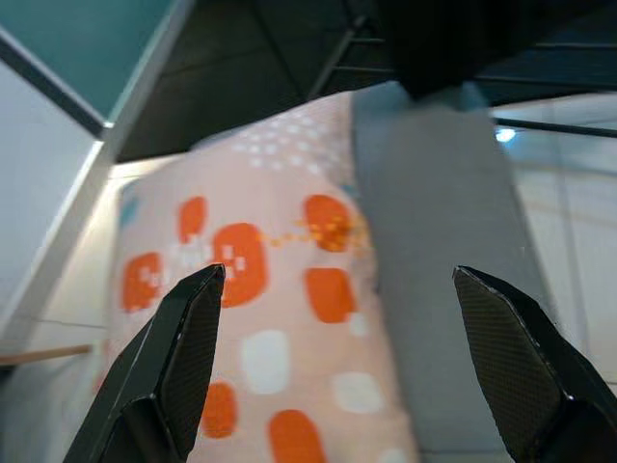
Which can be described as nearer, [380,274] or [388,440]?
[388,440]

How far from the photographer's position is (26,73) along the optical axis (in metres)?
1.283

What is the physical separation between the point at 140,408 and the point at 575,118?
1111 millimetres

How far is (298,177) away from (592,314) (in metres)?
0.635

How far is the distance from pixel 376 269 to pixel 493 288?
38.2 centimetres

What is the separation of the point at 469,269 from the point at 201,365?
0.249ft

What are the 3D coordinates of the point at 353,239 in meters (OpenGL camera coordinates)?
(0.045, -0.015, -0.417)

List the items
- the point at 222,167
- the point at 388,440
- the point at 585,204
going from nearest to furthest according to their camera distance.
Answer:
the point at 388,440
the point at 222,167
the point at 585,204

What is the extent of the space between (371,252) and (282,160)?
0.144 meters

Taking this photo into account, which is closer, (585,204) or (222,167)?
(222,167)

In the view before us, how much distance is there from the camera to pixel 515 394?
0.265 ft

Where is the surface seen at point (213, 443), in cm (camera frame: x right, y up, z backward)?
(-8.4, -18.7, -33.2)

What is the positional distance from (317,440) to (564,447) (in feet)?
0.922

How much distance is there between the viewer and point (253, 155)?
0.453 metres

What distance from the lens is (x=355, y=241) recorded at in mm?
418

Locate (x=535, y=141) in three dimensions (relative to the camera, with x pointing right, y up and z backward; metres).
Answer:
(0.537, 0.201, -0.930)

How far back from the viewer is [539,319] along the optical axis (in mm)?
81

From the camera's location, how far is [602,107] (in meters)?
0.907

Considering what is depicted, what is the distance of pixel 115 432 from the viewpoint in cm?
6.0

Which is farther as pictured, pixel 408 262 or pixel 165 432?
pixel 408 262

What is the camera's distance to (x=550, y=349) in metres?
0.074

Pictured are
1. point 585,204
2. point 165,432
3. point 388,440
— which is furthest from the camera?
point 585,204

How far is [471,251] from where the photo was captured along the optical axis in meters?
0.457
